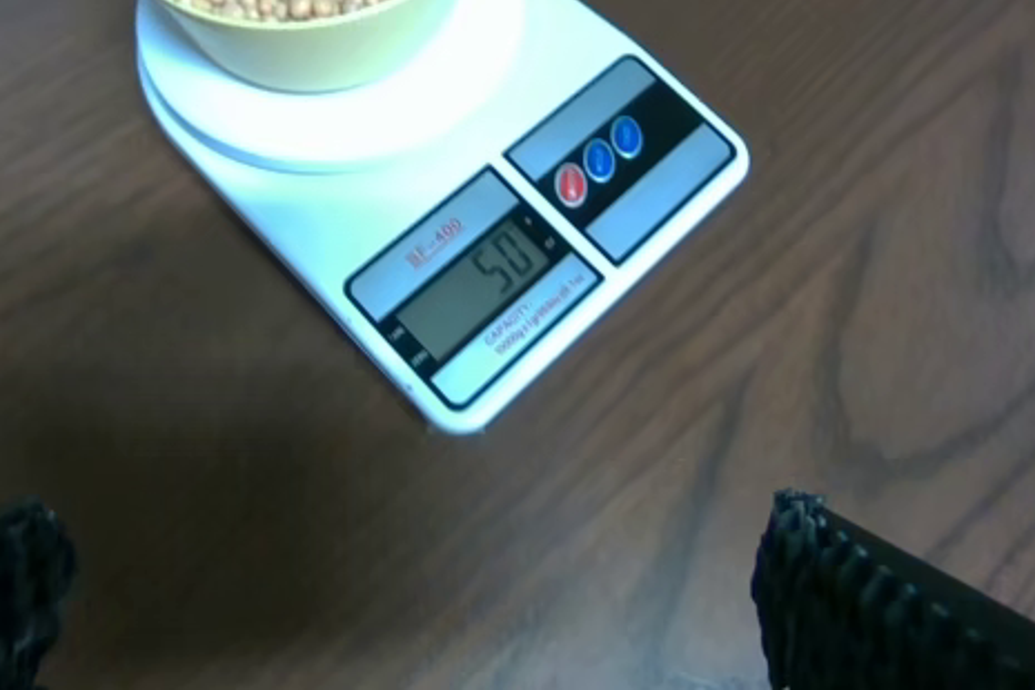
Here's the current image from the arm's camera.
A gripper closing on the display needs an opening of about 2.1 cm.
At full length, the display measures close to 5.0 cm.
